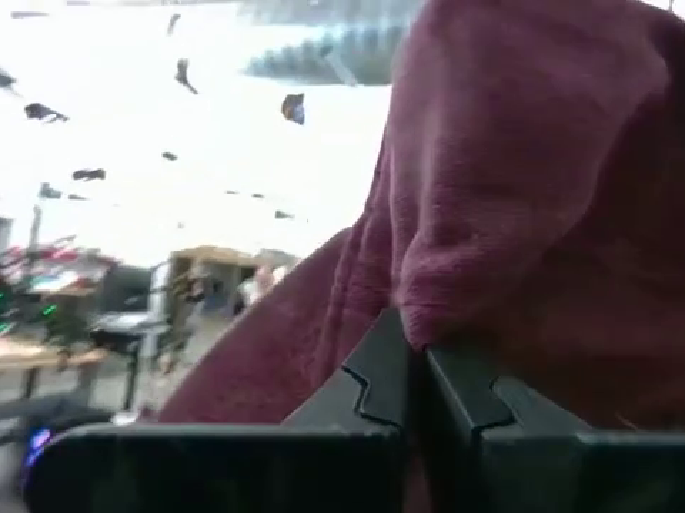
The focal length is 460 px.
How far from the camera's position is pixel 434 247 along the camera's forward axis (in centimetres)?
9.9

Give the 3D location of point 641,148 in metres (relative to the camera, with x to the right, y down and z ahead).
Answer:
(0.084, -0.030, 0.124)

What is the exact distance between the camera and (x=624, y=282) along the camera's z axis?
0.406 ft

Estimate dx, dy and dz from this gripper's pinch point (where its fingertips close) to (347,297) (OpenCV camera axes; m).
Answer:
(-0.015, -0.010, 0.006)

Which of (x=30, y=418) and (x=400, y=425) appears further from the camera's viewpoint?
(x=30, y=418)

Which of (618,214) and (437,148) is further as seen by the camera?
(618,214)

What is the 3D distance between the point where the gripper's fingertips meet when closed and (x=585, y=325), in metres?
0.049

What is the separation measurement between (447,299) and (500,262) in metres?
0.014

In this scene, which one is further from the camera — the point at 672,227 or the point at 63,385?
the point at 63,385

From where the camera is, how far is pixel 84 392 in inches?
138.14

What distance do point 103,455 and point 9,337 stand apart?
4194mm

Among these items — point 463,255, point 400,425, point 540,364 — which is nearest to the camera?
point 400,425

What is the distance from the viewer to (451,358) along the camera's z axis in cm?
7.8

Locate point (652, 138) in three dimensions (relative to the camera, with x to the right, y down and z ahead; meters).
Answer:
(0.087, -0.033, 0.124)

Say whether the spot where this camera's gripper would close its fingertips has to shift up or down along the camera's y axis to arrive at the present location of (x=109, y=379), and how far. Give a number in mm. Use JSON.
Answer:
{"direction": "down", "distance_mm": 1034}

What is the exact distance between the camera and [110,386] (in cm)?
402.2

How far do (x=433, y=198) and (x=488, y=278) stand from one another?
0.072ft

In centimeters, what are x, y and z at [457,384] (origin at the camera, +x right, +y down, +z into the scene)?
(1.8, 2.0, 7.0)

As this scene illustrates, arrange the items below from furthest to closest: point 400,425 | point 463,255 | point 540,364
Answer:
point 540,364
point 463,255
point 400,425

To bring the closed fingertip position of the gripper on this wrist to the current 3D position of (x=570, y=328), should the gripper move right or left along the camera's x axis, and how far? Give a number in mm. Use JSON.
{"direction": "right", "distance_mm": 43}

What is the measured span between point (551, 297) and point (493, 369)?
0.053 metres

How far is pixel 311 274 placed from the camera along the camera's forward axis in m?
0.125

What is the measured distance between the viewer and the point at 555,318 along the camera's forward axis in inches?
4.55

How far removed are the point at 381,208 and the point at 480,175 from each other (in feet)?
0.087

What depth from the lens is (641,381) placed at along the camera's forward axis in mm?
120

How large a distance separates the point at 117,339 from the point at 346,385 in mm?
4449

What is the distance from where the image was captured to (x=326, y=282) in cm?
12.3
